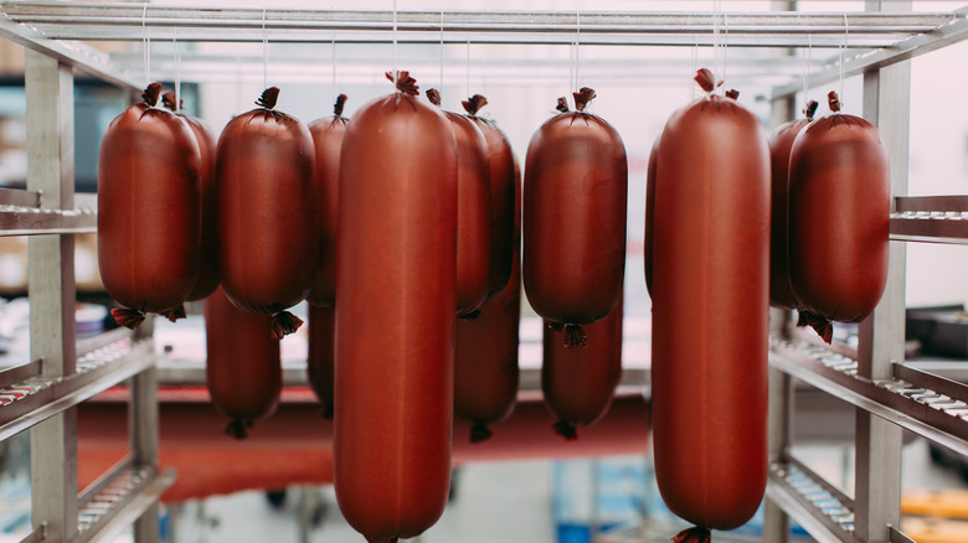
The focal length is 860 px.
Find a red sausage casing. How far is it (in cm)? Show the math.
Pixel: (711, 311)
Opposite edges: (711, 96), (711, 527)
Span in pixels = 527 - 96 = 431 px
Physical span ≈ 34.8 cm
Distance from the camera = focal length · physical span / span in pixels = 860 · 34.8 / 431 = 69.4 cm
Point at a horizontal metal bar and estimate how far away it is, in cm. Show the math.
Pixel: (474, 39)
Opposite edges: (40, 26), (902, 39)
Span in pixels = √((902 - 40)² + (39 - 26)²) = 862 px
Physical span ≈ 82.3 cm
Distance from the camera = focal length · physical span / span in pixels = 860 · 82.3 / 862 = 82.1 cm
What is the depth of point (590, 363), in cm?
91.0
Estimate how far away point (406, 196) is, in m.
0.655
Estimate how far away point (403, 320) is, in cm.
65.4
